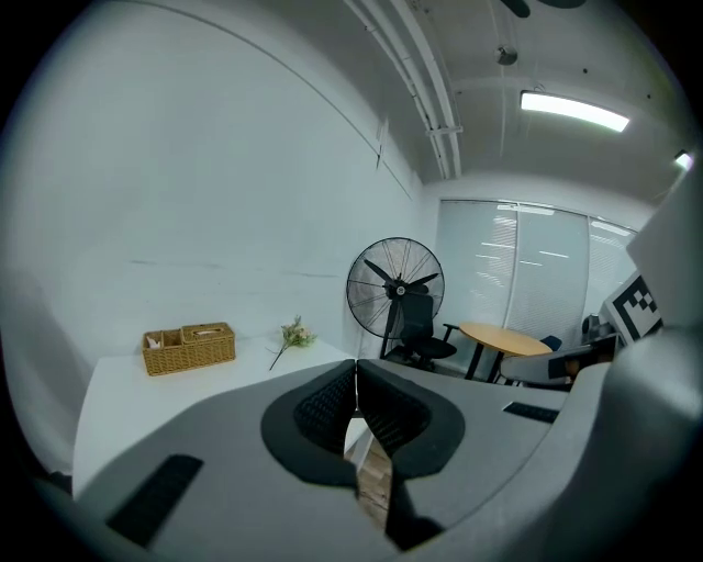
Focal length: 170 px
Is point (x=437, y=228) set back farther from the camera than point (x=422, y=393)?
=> Yes
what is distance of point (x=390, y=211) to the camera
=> 148cm
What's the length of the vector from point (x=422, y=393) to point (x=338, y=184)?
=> 107cm
